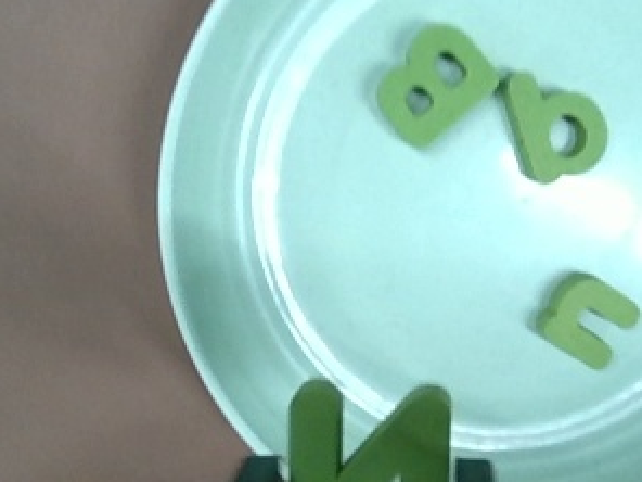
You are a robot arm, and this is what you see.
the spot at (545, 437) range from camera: 9.6in.
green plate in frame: Yep.
